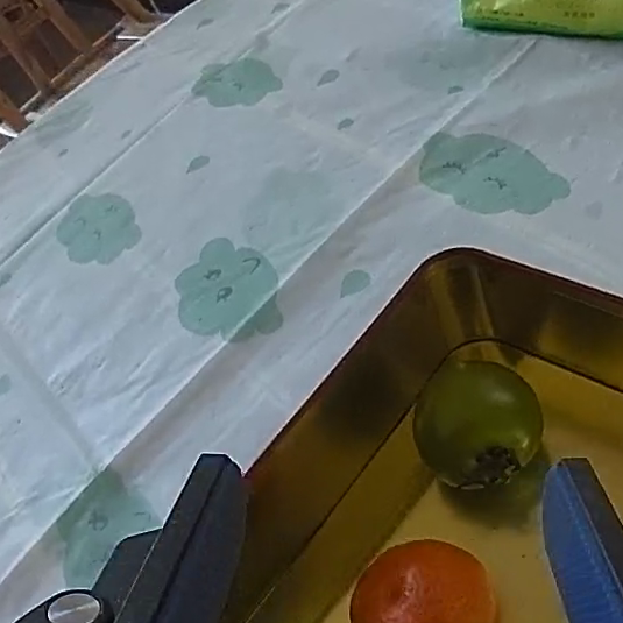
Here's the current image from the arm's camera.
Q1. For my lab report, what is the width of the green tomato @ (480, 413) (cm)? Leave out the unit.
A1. 3.6

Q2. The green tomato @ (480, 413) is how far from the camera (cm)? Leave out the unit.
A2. 19.1

